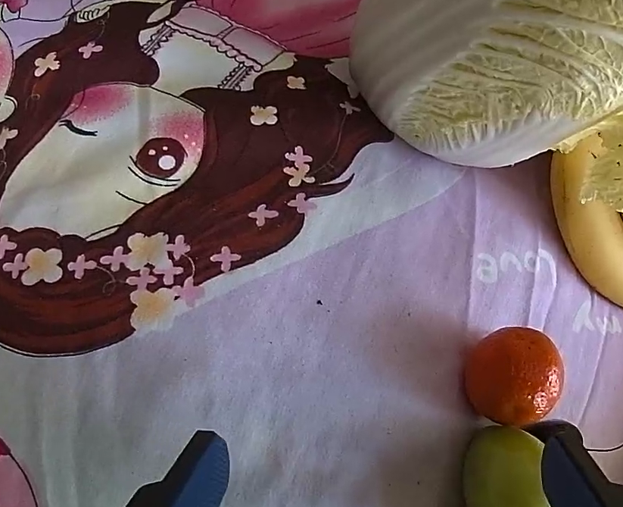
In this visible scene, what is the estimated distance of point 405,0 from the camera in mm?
154

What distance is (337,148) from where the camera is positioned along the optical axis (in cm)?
20.4

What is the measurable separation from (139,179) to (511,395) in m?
0.16

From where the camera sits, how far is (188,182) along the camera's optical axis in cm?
17.8

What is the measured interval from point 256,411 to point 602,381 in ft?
0.56

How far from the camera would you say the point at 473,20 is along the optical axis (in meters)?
0.14

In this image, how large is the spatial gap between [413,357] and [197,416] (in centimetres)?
8.3

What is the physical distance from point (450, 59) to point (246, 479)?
0.16 metres

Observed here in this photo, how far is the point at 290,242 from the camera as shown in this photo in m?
0.18

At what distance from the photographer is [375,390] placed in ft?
0.53

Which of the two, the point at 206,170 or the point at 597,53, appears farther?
the point at 206,170

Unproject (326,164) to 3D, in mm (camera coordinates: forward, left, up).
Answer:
(198, -6, 38)

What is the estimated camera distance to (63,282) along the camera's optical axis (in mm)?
150

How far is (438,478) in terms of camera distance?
0.15 m

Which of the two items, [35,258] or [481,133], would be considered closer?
[35,258]

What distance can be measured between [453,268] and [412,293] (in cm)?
2.4

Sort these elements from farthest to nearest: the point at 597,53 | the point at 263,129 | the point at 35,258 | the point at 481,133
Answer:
the point at 263,129, the point at 481,133, the point at 35,258, the point at 597,53

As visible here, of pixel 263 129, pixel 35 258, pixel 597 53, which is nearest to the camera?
pixel 597 53

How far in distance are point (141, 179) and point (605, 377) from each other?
0.23 meters

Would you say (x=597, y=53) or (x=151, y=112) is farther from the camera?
(x=151, y=112)

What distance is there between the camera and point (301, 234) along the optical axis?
0.589 ft

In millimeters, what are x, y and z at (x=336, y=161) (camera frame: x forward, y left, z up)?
(201, -10, 40)

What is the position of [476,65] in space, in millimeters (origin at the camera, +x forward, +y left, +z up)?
(147, -55, 68)
